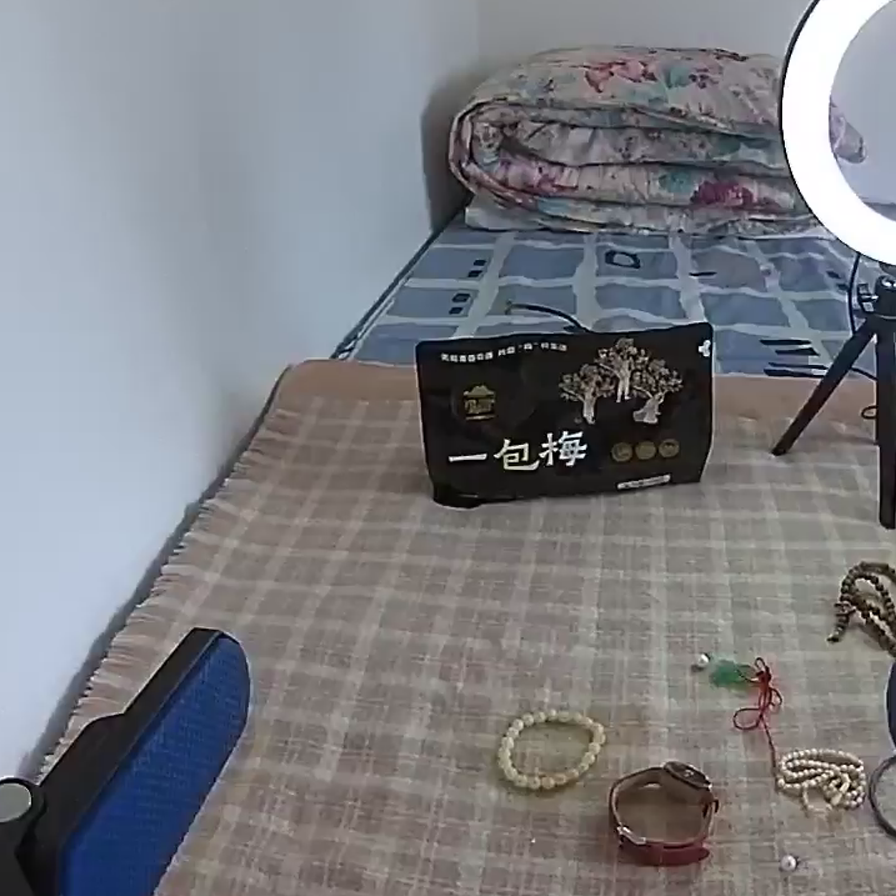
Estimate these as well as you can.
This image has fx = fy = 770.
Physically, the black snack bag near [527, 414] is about 23.5 cm in length.
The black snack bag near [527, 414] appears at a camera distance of 61.1 cm.
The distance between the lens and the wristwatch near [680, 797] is 39.2 cm.
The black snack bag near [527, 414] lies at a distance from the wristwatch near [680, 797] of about 32.2 cm.
